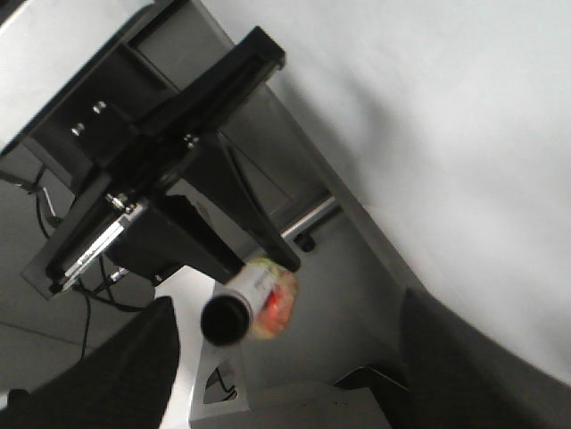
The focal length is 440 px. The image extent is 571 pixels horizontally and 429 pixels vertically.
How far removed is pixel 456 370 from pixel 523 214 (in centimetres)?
14.1

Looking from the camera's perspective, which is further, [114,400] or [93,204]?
[93,204]

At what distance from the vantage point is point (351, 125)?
0.33m

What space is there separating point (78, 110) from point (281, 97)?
0.967 ft

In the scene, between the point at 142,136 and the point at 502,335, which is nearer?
the point at 142,136

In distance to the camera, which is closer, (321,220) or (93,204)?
(93,204)

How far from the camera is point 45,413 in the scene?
0.213ft

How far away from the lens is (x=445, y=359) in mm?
85

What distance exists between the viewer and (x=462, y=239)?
241 millimetres

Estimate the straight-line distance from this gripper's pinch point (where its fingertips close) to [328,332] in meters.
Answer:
1.15

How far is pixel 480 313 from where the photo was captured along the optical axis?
246mm

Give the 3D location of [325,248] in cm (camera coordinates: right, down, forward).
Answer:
(11.2, 13.5, 135.1)

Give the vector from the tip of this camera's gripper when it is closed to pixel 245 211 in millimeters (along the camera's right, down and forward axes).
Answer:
(-20, -29, 81)

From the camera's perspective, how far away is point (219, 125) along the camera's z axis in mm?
199

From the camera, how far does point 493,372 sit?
7.4 centimetres

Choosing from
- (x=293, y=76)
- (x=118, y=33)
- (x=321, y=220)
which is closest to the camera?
(x=118, y=33)

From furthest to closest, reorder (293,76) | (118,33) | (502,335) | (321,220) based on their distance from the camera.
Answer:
(321,220), (293,76), (502,335), (118,33)

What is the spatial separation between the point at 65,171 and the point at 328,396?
80.8cm

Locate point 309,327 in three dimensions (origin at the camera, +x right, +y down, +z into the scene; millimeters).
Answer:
(58, 349, 1253)

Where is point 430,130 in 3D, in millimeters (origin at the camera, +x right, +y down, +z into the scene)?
(78, -41, 243)

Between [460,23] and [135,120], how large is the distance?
0.15m

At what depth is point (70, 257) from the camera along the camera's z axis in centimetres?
20.7

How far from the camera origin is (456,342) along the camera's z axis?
0.08m

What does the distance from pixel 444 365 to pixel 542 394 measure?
0.02 metres

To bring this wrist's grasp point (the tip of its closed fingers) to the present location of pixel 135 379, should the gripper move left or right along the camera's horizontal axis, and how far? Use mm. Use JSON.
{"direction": "left", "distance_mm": 30}

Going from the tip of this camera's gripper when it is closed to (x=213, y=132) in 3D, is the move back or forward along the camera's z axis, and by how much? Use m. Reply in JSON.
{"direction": "forward", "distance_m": 0.077}

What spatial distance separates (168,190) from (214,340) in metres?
0.09
